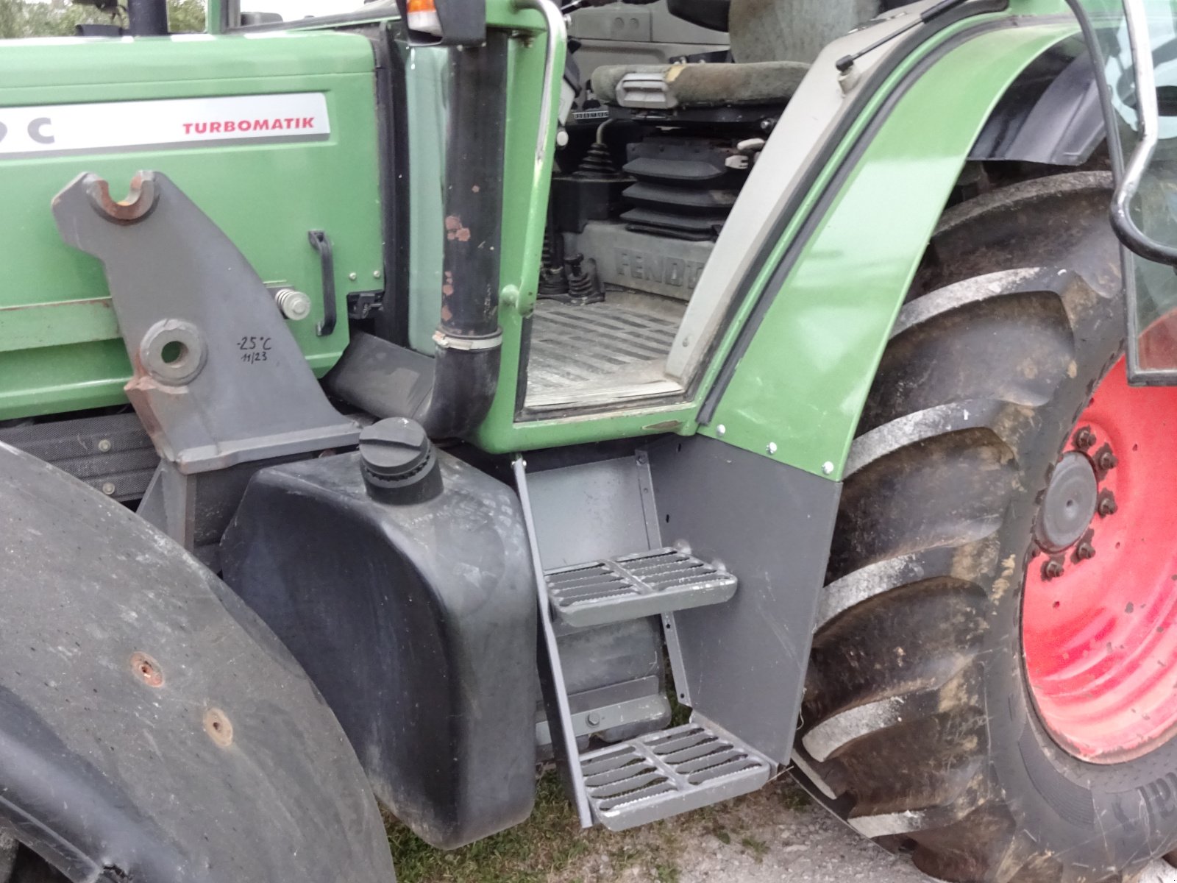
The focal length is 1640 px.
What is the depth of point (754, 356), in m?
3.00
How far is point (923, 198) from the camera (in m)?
2.83
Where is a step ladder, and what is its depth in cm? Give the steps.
Location: (658, 753)
Edge pixels: (521, 457), (672, 814)
Span in the image = sqrt((672 - 521)^2 + (814 - 457)^2) = 388 px
Actual span ≈ 69.7 cm
Distance from the camera = focal length * actual span / span in the image = 1640 * 69.7 / 388 = 294.6 cm
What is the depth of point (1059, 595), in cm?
334.9
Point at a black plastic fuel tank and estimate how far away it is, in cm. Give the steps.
Location: (406, 622)
Edge pixels: (329, 459), (502, 827)
Span in the image = sqrt((502 - 329)^2 + (827 - 459)^2) = 407 px
Actual span ≈ 66.8 cm
Distance from the camera = focal length * actual span / span in the image = 1640 * 66.8 / 407 = 269.2 cm
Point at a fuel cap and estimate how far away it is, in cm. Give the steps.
Location: (399, 462)
Edge pixels: (374, 423), (423, 500)
Span in the image = sqrt((423 - 374)^2 + (500 - 423)^2) = 91 px
Actual span ≈ 14.7 cm
Distance from the camera = focal length * actual span / span in the image = 1640 * 14.7 / 91 = 264.9 cm
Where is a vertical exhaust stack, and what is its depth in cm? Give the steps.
Location: (470, 244)
Edge pixels: (459, 435), (491, 35)
Span in the image = sqrt((491 - 459)^2 + (435 - 35)^2) = 401 px
Actual span ≈ 63.9 cm
Distance from the camera = focal length * actual span / span in the image = 1640 * 63.9 / 401 = 261.3 cm
